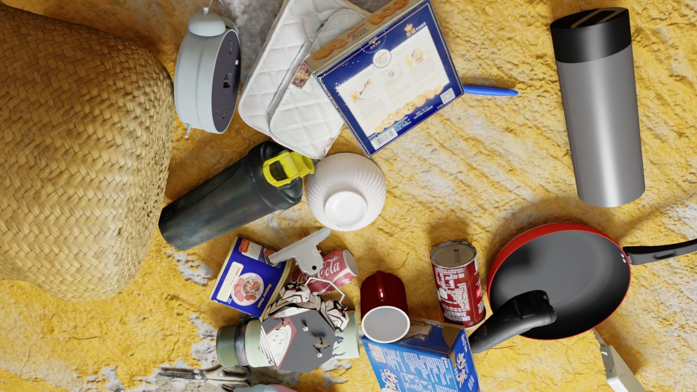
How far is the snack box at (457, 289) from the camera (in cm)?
76.6
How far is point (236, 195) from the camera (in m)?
0.637
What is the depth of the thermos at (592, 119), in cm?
62.6
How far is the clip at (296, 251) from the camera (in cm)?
72.6
